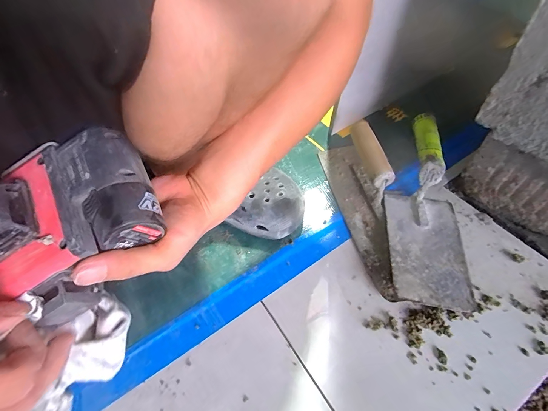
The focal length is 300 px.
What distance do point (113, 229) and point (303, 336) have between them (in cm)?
24.4

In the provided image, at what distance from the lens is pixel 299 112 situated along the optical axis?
0.277 m

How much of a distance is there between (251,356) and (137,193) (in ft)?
0.742

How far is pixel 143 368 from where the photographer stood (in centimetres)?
33.7

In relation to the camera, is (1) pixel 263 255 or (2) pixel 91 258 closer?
(2) pixel 91 258

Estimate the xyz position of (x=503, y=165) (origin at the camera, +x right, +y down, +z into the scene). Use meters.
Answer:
(0.292, -0.051, 0.380)

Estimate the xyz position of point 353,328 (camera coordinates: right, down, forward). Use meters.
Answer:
(0.093, 0.143, 0.347)

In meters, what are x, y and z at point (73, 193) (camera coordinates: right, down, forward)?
(-0.145, -0.009, 0.215)

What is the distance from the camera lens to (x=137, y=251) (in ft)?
0.732

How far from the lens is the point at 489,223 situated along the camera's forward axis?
1.363ft

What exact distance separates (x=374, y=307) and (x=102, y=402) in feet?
1.040

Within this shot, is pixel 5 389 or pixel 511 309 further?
pixel 511 309

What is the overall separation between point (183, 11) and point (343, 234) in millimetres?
353

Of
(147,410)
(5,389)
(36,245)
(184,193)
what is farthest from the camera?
(147,410)

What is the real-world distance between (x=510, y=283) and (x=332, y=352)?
23.4 centimetres

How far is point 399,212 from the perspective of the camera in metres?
0.425

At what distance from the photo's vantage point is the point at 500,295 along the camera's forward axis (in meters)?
0.353

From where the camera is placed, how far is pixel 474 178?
0.424m

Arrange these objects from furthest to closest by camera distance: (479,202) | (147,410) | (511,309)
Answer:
(479,202) > (511,309) > (147,410)

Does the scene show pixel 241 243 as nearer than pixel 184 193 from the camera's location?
No

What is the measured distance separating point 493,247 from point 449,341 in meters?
0.148

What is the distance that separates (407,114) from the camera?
555 millimetres

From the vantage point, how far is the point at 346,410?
299 mm
